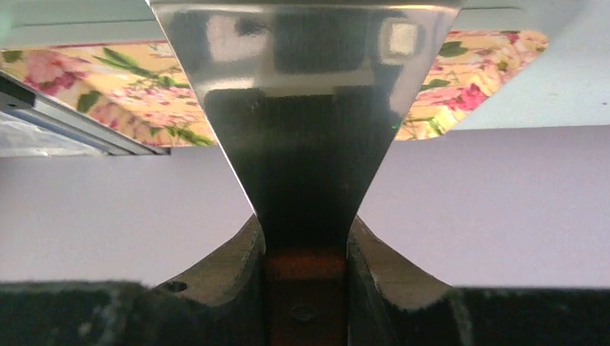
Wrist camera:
Q: The spot at pixel (5, 234) is how far from the camera?
A: 19.8 inches.
Q: The spot at pixel (179, 228) is how far from the camera?
A: 19.4 inches.
Q: The spot at pixel (371, 37) is how far from the camera?
A: 2.6 inches.
Q: The spot at pixel (474, 20) is how far from the camera?
A: 7.6 inches.
Q: The spot at pixel (102, 139) is how far from the camera?
A: 16.2 inches.
